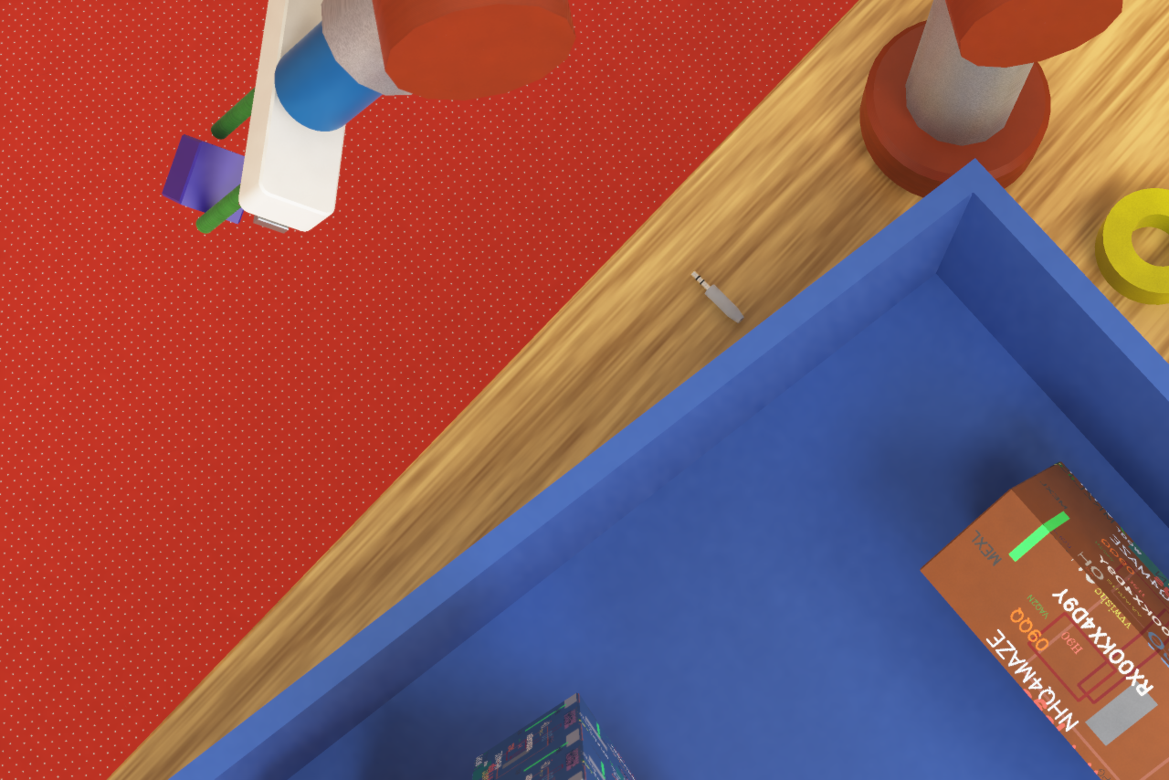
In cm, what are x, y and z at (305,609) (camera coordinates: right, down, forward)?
(-15.3, 12.0, 105.3)

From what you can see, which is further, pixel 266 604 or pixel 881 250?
pixel 266 604

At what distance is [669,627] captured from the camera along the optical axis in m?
1.046

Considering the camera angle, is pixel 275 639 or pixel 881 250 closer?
pixel 881 250

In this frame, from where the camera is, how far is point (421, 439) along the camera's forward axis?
6.709 ft

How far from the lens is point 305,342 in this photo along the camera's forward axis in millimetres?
2079

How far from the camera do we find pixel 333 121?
0.910 meters

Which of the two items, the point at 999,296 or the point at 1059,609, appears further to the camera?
the point at 999,296

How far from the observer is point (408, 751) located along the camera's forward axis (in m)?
1.027

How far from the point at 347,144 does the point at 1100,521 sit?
51.47 inches

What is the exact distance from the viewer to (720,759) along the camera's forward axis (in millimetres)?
1024

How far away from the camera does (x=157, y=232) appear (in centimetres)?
211.9

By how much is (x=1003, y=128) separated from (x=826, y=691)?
0.336 meters

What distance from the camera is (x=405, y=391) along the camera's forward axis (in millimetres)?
2061

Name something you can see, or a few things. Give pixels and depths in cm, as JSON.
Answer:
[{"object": "cube", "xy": [203, 175], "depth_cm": 99.6}]

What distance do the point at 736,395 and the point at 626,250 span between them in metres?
0.148

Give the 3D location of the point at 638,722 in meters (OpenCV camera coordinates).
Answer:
(0.029, 0.178, 1.030)

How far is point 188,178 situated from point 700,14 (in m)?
1.287
